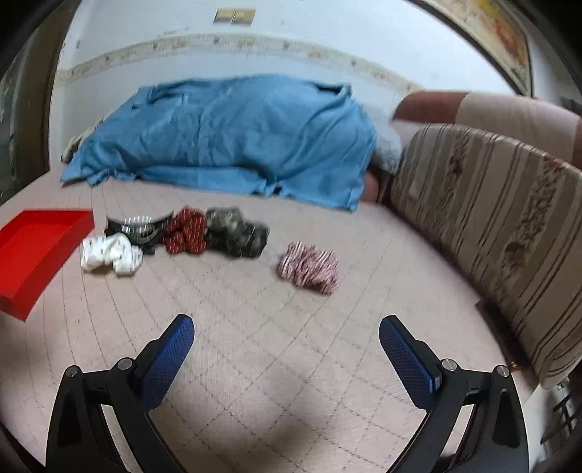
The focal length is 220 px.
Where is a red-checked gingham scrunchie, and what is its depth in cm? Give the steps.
Pixel: (306, 266)
Opposite edges: (281, 257), (337, 276)
Apparent size = √((337 − 281)² + (276 − 257)²) = 59 px
True size ≈ 7.7 cm
Depth = focal length × true size / apparent size = 220 × 7.7 / 59 = 28.7 cm
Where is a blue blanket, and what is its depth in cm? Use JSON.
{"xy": [265, 135], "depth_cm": 53.5}
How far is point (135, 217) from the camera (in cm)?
34.2
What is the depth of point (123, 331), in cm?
15.9
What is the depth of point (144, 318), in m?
0.181
